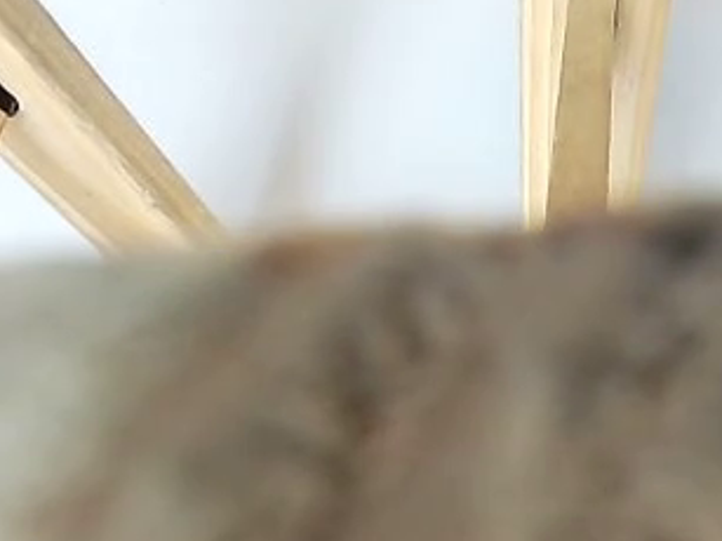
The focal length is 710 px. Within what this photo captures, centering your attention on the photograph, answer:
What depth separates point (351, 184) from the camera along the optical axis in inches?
13.23

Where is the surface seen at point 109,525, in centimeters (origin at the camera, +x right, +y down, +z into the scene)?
(-1.3, 1.4, 4.0)

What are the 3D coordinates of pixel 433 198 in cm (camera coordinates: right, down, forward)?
(3.2, -3.1, 31.9)

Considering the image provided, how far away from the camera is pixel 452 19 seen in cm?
37.7

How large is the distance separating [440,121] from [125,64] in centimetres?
17.2

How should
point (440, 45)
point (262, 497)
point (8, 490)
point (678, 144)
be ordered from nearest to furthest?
point (262, 497) → point (8, 490) → point (678, 144) → point (440, 45)

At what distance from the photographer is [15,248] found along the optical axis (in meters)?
0.369

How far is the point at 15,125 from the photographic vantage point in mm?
202

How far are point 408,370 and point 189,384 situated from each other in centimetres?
2.8

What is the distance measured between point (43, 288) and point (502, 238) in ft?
0.178

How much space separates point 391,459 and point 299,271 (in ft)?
0.096

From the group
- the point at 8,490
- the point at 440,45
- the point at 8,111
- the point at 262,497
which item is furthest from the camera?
the point at 440,45

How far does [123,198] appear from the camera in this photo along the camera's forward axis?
22.3 centimetres

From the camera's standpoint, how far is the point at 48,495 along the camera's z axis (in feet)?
0.246

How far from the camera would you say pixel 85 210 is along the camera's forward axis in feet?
0.729

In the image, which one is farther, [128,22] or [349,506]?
[128,22]

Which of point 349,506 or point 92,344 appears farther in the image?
point 92,344

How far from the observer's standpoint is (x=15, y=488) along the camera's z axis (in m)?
0.078

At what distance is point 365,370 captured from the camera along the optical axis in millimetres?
61

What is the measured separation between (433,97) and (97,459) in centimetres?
29.9

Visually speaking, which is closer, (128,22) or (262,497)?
(262,497)

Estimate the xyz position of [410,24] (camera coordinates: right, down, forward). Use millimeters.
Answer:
(27, -122, 383)

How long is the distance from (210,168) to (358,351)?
323 millimetres
